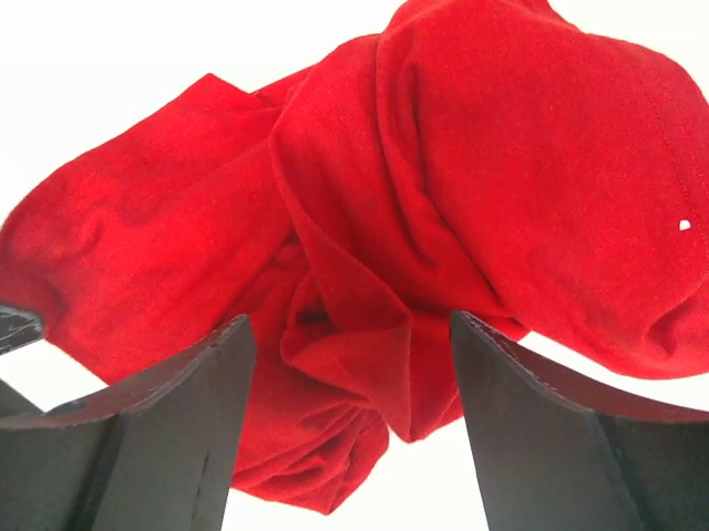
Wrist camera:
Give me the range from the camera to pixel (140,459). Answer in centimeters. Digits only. 6.9
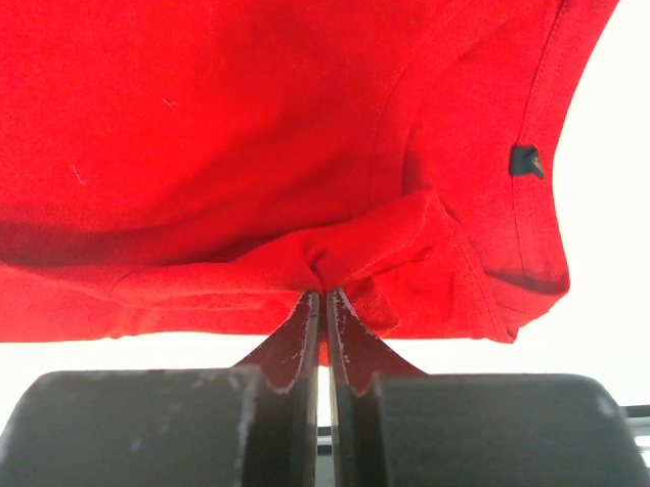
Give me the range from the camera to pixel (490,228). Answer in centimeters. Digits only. 22.0
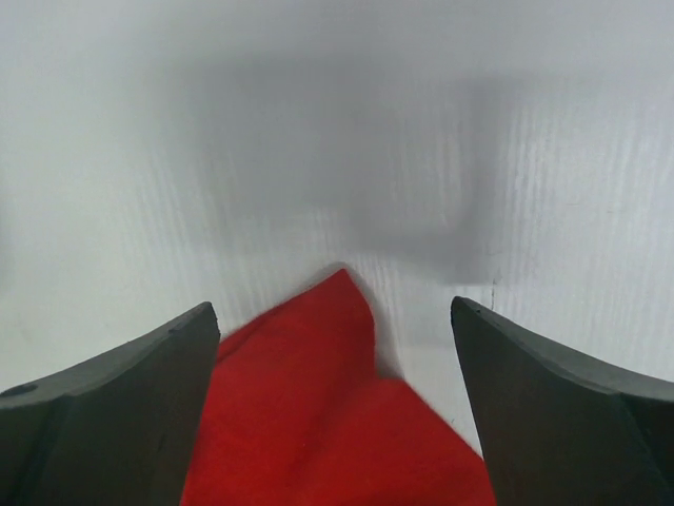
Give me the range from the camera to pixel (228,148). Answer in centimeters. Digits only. 16.4
